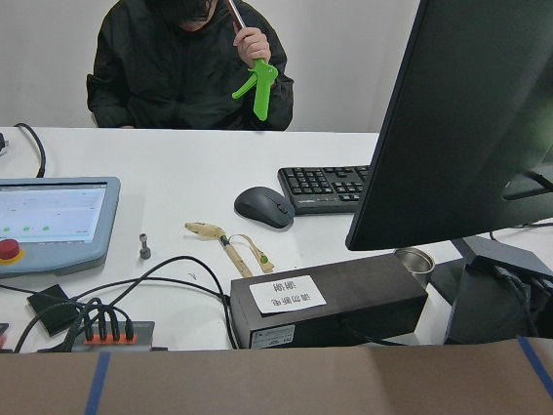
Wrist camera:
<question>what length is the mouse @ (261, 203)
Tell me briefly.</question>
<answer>The physical length of the mouse @ (261, 203) comes to roughly 10.2cm.</answer>
